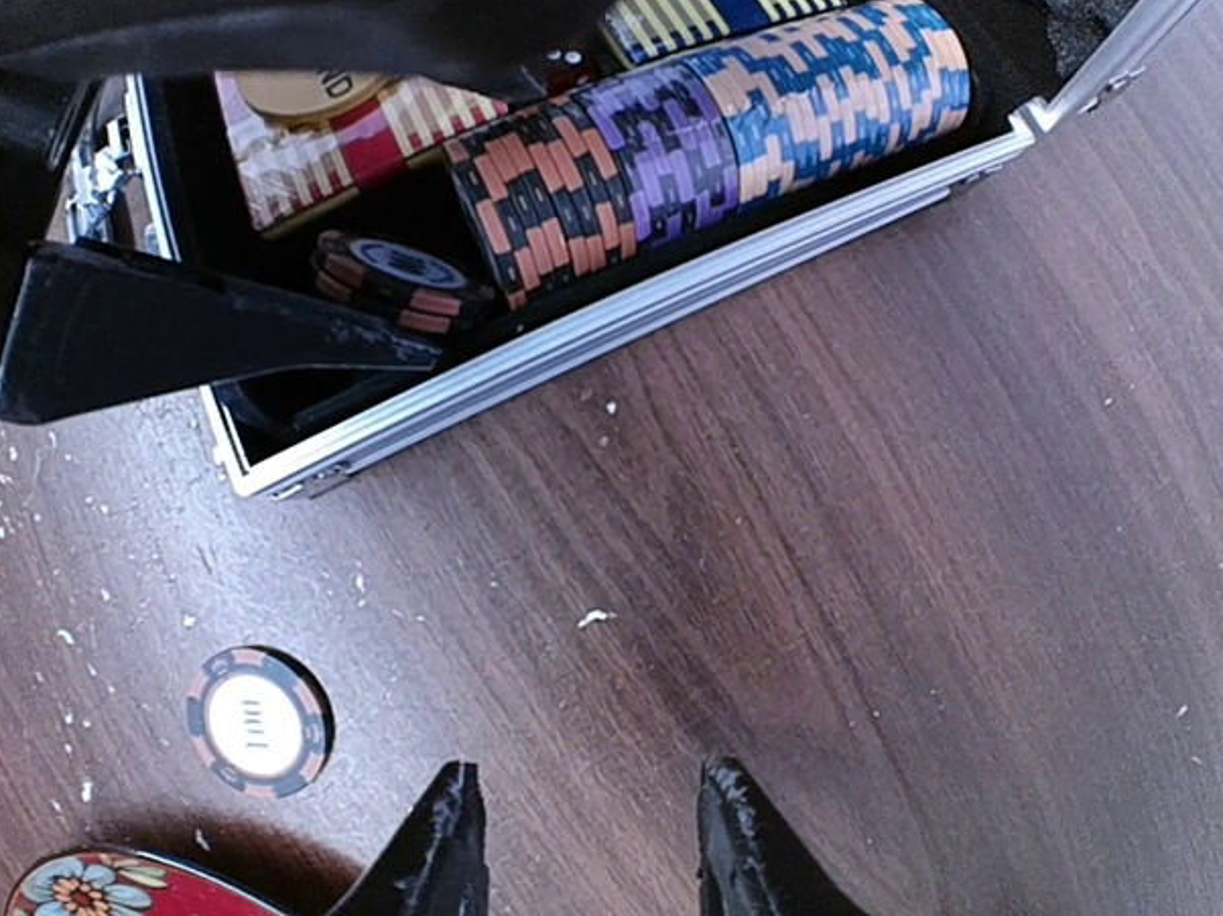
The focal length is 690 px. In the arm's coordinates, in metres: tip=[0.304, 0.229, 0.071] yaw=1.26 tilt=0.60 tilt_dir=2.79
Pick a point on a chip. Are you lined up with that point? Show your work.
Chip: at (259, 717)
Spot straight below the gripper: (586, 705)
Gap right in the image ≈ -0.082 m
Gap up in the image ≈ -0.007 m
Image right, in the arm's axes = (cos(yaw), sin(yaw)) = (cos(1.26), sin(1.26)) = (0.306, 0.952)
Image up, in the arm's axes = (-sin(yaw), cos(yaw)) = (-0.952, 0.306)
Move = gap right * image right + gap up * image up = -0.082 * (0.306, 0.952) + (-0.007) * (-0.952, 0.306) = (-0.018, -0.080) m
Target = tip + move = (0.304, 0.229) + (-0.018, -0.080) = (0.286, 0.149) m
Distance to move = sqrt((-0.018)^2 + (-0.080)^2) = 0.082 m
Lined up (within 0.02 m)? 0.082 >= 0.02, so no
